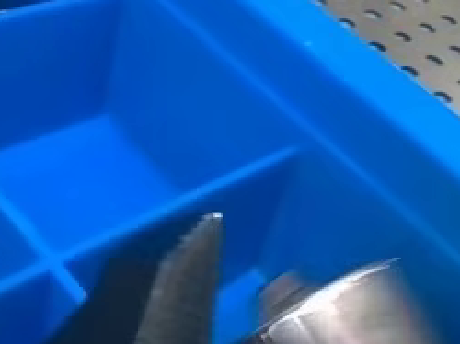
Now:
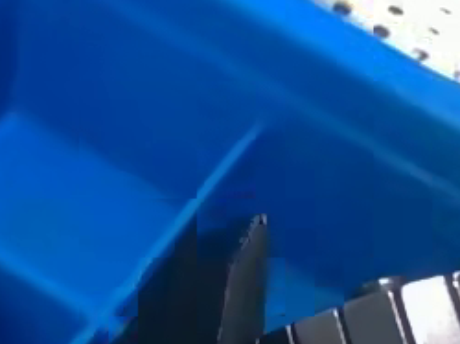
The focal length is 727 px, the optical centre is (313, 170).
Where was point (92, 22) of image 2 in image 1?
out of view
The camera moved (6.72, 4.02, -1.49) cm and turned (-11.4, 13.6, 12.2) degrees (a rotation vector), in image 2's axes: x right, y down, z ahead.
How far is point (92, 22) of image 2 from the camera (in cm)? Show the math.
Match in image 1: out of view, so can't triangulate
Estimated depth ≈ 13.5 cm
